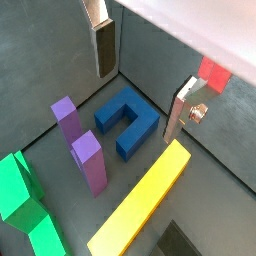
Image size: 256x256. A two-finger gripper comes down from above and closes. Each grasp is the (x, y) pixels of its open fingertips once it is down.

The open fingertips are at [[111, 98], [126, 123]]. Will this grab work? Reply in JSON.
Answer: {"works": true}

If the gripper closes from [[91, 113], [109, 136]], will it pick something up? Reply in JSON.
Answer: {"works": false, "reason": "off_balance"}

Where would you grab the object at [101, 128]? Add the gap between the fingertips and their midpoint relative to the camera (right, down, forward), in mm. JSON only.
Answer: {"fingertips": [[121, 125], [154, 149]], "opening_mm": 81, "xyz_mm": [26, 12, 332]}

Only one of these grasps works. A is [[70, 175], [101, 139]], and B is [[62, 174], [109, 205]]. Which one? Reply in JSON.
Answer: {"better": "A", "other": "slips"}

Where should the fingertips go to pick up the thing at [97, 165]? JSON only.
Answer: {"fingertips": [[74, 174], [104, 147]]}

